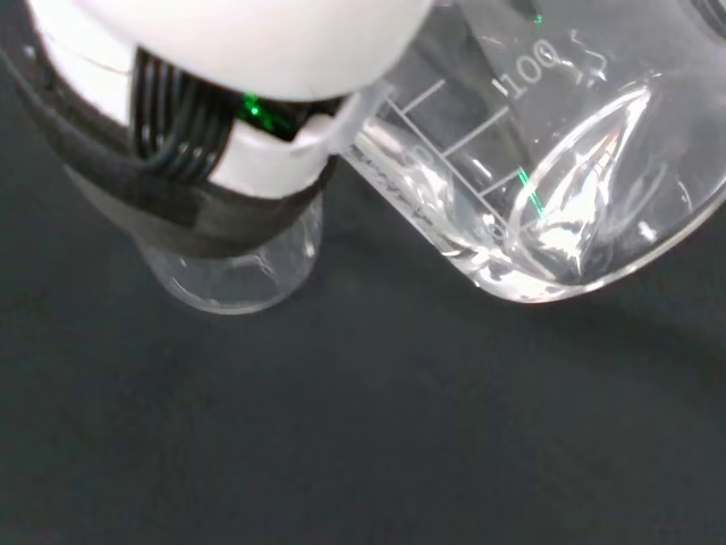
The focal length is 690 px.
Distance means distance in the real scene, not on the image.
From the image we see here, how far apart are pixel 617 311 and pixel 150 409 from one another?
0.555 ft

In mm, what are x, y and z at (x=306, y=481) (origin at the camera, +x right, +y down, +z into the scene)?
(-19, 67, 225)

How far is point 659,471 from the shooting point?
232 mm

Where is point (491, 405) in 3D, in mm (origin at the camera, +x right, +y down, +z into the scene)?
(43, 46, 239)

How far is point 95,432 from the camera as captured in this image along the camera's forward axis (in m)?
0.23

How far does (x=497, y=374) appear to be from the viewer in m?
0.24

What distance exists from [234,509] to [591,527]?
114 mm

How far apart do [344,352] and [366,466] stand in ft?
0.13

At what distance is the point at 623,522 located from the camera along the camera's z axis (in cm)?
22.4

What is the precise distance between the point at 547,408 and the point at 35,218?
19.8cm

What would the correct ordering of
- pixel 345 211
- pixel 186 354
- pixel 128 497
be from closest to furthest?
pixel 128 497 < pixel 186 354 < pixel 345 211

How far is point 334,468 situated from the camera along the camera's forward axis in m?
0.23

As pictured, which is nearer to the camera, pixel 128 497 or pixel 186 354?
pixel 128 497

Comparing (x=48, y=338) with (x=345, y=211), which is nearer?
(x=48, y=338)

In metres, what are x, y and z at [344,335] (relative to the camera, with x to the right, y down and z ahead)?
(-0.008, 0.022, 0.247)

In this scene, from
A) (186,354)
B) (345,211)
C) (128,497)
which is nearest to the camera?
(128,497)

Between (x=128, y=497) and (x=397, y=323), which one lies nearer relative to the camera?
(x=128, y=497)

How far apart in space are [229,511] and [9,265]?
0.12m

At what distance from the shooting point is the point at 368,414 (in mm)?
235

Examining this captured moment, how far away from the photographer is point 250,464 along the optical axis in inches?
8.89

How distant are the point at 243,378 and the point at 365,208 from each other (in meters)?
0.08

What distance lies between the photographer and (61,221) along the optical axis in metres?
0.26

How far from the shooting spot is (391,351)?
24.5 cm
